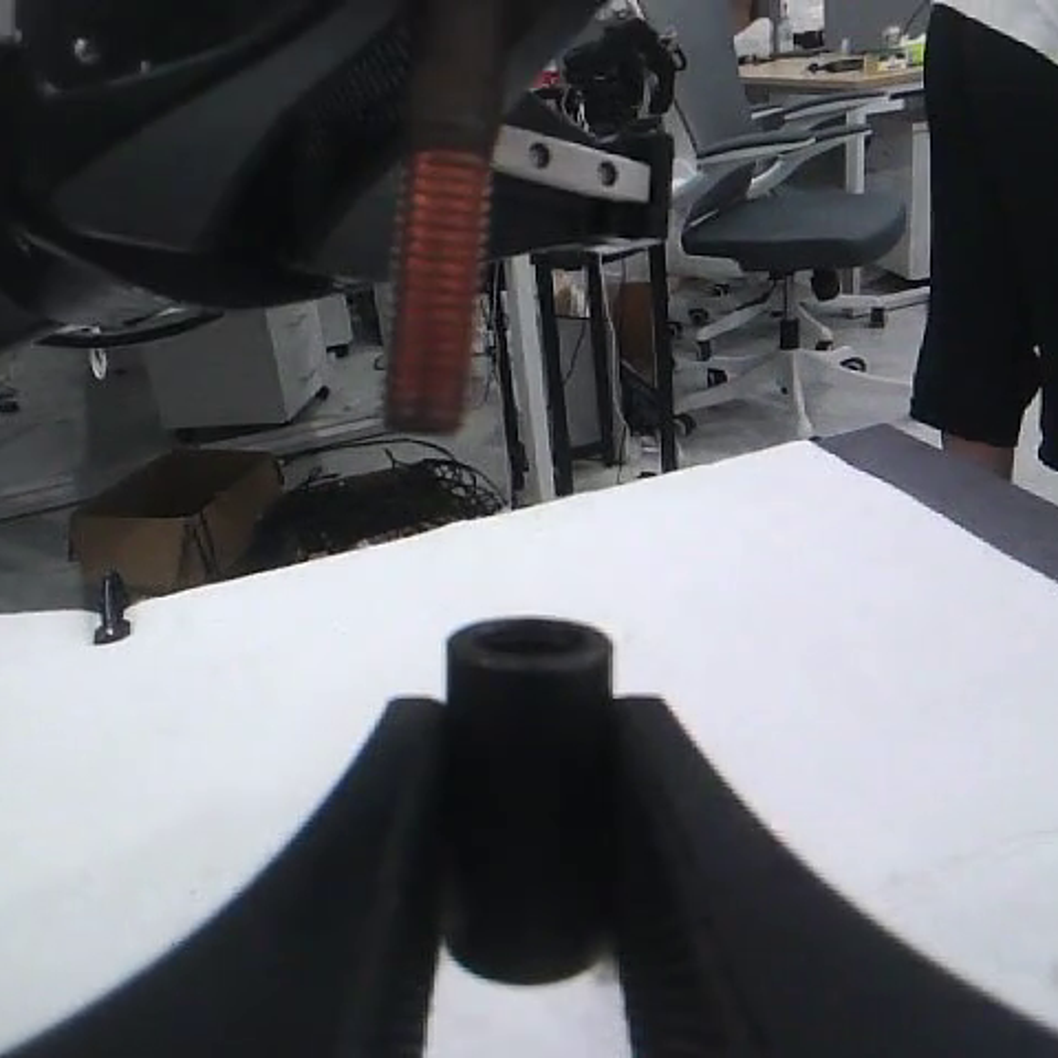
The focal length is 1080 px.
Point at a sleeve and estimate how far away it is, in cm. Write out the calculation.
Position in the image: (530, 772)
Endpoints: (529, 618), (529, 984)
Apparent size = 984 - 618 = 366 px
Physical size ≈ 3.6 cm
Distance = focal length * physical size / apparent size = 1080 * 3.6 / 366 = 10.6 cm
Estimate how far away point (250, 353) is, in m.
2.926
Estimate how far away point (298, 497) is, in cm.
216.2
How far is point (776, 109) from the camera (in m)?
3.208
